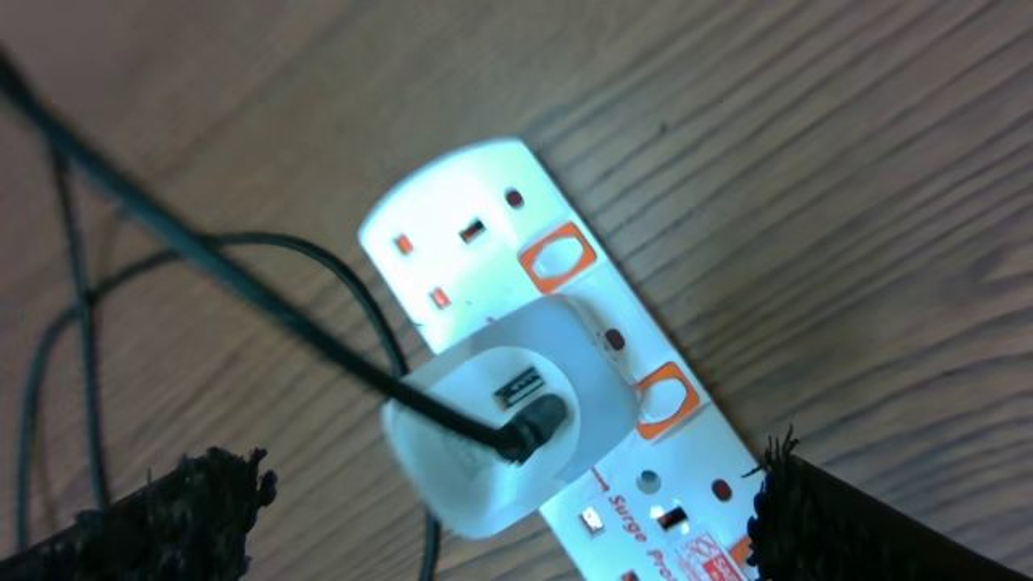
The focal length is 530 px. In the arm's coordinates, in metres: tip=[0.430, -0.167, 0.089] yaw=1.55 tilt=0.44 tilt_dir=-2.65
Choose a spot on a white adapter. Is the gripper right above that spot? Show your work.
White adapter: at (483, 444)
Going straight down, the gripper lands at: (525, 454)
Offset right in the image ≈ -0.006 m
Offset up in the image ≈ 0.005 m
Image right, in the arm's axes = (cos(yaw), sin(yaw)) = (cos(1.55), sin(1.55)) = (0.021, 1.000)
Image up, in the arm's axes = (-sin(yaw), cos(yaw)) = (-1.000, 0.021)
Move = offset right × image right + offset up × image up = -0.006 × (0.021, 1.000) + 0.005 × (-1.000, 0.021) = (-0.005, -0.006) m
New position = tip + move = (0.430, -0.167) + (-0.005, -0.006) = (0.425, -0.173) m
Length of the move = √((-0.005)² + (-0.006)²) = 0.008 m
Lined up (within 0.02 m)? 0.008 < 0.02, so yes
